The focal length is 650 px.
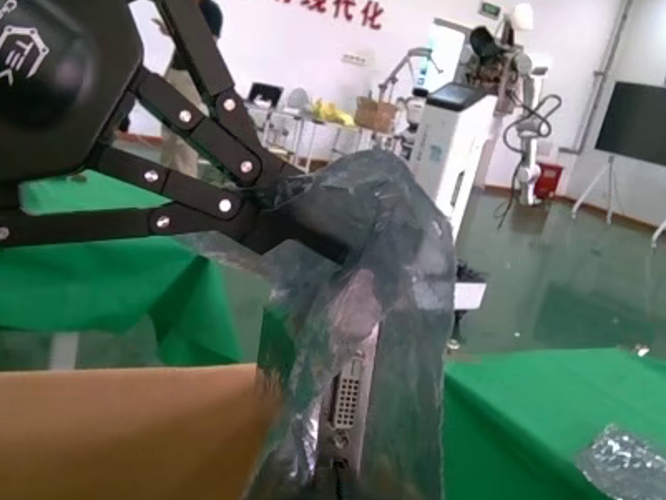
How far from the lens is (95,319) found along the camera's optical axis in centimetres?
135.4

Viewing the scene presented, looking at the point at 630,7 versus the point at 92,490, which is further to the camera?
the point at 630,7

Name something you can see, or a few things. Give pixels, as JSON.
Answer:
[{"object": "graphics card", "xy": [347, 417]}]

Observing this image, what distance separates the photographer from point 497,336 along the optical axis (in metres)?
3.441

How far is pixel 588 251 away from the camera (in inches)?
230.92

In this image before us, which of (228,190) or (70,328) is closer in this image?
(228,190)

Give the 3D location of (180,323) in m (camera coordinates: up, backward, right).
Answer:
(-0.165, -1.456, -0.345)

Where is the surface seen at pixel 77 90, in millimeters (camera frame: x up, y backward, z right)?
(50, -200, -81)

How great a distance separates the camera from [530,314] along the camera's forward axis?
12.747 ft

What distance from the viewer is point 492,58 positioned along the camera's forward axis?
3.104 metres

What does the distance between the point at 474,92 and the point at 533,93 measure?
279mm

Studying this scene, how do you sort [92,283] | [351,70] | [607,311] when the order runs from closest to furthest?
[92,283] → [607,311] → [351,70]

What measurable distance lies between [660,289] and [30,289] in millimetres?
4997

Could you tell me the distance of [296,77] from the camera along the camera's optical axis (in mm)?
6325

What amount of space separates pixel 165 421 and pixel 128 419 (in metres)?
0.030

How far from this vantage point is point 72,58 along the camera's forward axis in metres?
0.199

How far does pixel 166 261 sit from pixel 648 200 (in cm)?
695.7

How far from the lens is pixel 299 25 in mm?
6179
